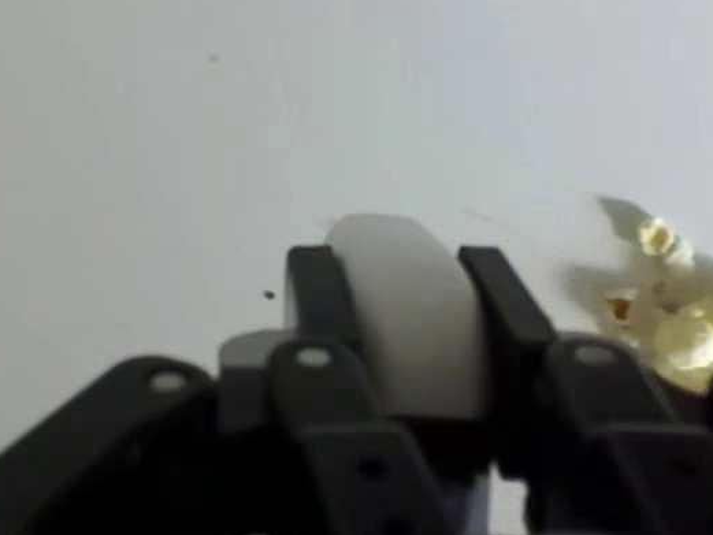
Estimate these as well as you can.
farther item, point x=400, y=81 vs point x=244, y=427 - Point x=400, y=81.
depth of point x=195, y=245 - 266 millimeters.
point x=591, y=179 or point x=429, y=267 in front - Point x=429, y=267.
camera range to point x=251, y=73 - 252 millimeters.
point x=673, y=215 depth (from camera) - 267 millimeters.
